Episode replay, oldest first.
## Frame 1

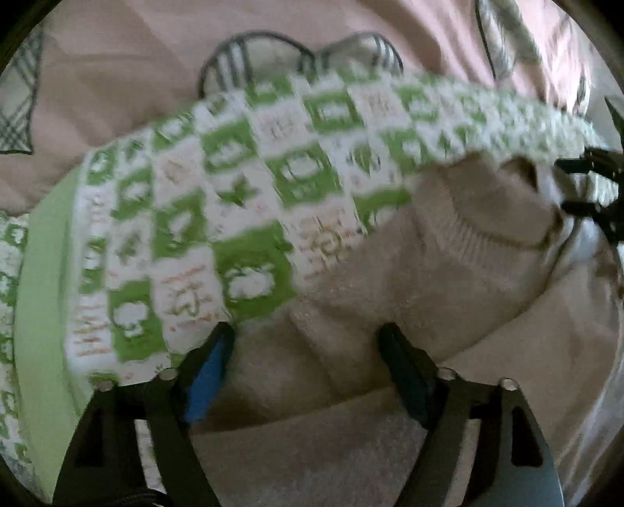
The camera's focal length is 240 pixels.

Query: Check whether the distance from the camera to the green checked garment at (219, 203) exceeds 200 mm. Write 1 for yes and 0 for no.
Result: 0
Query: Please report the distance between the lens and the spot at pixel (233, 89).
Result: The camera is 152 mm from the spot at pixel (233, 89).
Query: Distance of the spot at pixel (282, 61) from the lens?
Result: I'd say 143 mm.
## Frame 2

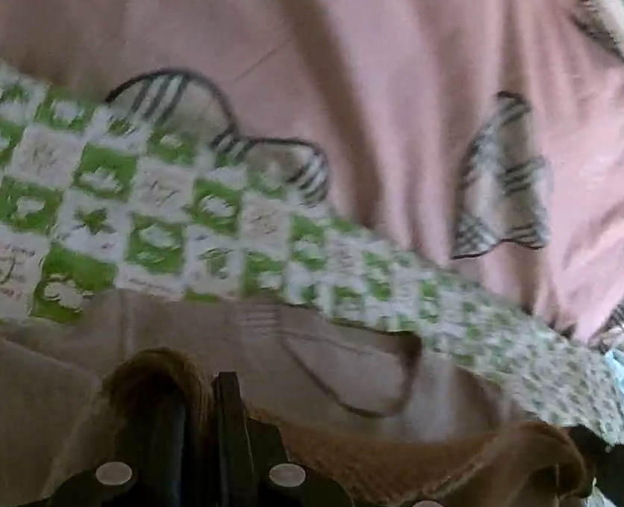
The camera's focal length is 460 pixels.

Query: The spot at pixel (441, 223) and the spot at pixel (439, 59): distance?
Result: They're about 168 mm apart.
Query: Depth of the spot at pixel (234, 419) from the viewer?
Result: That's 94 mm.
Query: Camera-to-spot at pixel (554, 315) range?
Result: Estimated at 602 mm.
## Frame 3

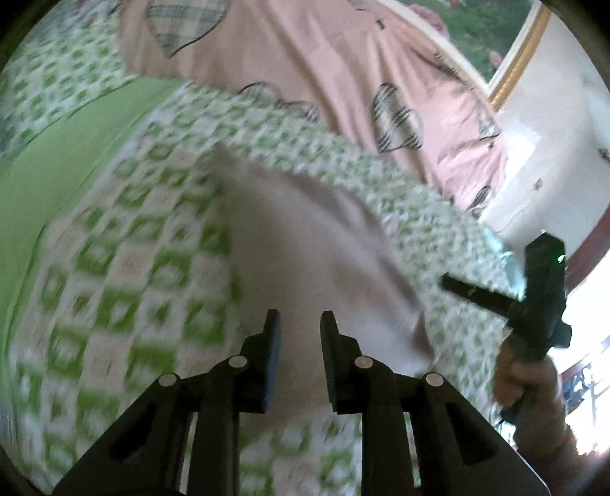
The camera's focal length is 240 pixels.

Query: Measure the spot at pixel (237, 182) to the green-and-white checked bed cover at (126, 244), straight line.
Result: Just about 136 mm.
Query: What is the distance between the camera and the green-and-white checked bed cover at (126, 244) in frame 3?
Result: Depth: 189 mm.
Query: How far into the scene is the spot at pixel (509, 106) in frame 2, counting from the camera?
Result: The spot at pixel (509, 106) in frame 2 sits about 394 mm away.
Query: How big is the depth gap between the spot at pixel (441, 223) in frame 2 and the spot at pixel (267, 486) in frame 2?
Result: Roughly 382 mm farther from the camera.
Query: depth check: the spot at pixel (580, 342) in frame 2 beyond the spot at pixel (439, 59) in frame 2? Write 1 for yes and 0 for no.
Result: 1
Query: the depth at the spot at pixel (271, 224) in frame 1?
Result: The depth is 112 mm.
